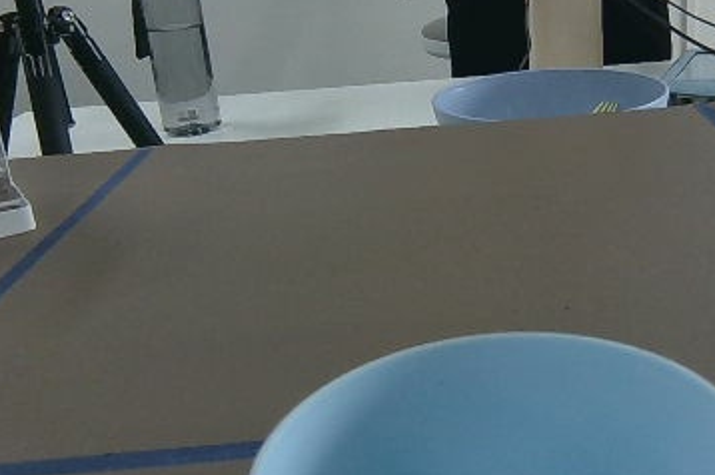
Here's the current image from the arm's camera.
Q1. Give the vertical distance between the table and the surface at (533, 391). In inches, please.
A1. Its height is 3.0 in.

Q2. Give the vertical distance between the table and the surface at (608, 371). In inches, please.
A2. Its height is 3.2 in.

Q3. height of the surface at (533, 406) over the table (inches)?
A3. It's 2.9 in up.

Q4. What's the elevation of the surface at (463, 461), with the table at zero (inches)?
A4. Its height is 2.6 in.

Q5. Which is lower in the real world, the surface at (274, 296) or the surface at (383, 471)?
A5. It's the surface at (274, 296).

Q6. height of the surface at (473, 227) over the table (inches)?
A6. Its height is 0.0 in.

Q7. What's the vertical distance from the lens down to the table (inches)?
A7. It's 6.7 in up.

